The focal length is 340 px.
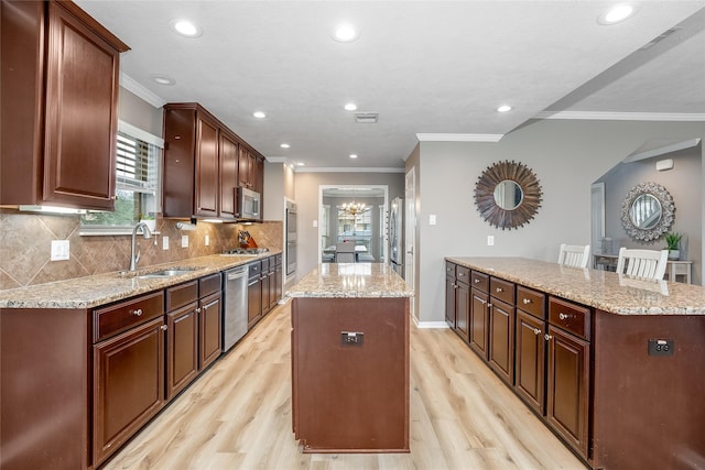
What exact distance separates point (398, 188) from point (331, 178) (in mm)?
1262

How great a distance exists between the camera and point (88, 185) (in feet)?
6.14

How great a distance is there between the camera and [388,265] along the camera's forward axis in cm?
284

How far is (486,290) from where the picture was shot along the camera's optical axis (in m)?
2.87

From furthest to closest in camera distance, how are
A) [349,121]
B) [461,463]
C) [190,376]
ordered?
[349,121], [190,376], [461,463]

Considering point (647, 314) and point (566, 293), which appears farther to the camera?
point (566, 293)

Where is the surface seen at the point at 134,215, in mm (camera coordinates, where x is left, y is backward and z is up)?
(1778, -2793, 162)

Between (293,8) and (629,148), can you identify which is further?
(629,148)

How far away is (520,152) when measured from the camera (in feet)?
13.4

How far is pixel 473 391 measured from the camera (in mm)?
2516

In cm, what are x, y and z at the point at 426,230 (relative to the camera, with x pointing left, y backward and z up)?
(-90, -413, 5)

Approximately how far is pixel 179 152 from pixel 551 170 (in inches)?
159

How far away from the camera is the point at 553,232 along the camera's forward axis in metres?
4.08

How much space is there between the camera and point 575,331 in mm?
1687

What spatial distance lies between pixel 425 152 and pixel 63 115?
339cm

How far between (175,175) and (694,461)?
3823 mm

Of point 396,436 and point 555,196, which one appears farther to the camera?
point 555,196

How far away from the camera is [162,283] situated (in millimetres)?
2084

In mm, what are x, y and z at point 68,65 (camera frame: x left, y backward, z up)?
(1439, -1733, 860)

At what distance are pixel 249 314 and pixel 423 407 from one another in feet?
7.02

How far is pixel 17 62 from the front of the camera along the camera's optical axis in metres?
1.60

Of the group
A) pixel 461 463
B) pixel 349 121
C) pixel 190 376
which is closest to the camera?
pixel 461 463

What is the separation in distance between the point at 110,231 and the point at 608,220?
7.34 metres
